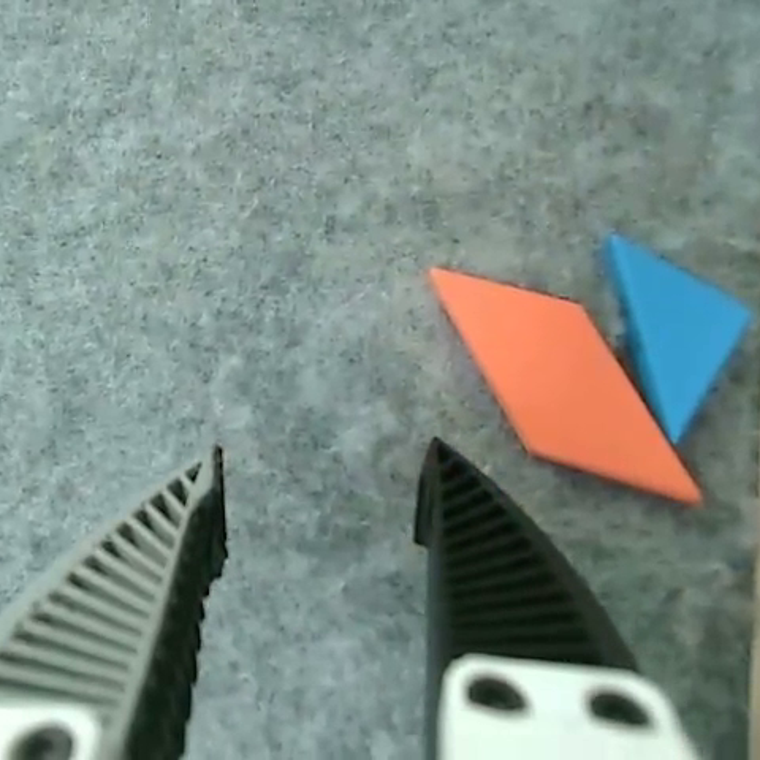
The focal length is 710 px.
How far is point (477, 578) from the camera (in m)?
0.095
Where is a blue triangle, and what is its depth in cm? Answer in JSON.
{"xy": [686, 325], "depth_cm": 15.6}
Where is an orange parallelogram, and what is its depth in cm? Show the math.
Position in the image: (573, 407)
Opposite edges: (511, 421), (613, 355)
Apparent size = sqrt((613 - 511)**2 + (421 - 355)**2) = 121 px
True size ~ 2.7 cm
Depth = focal length * true size / apparent size = 710 * 2.7 / 121 = 15.8 cm
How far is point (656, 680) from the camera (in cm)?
15.1
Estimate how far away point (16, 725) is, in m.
0.070
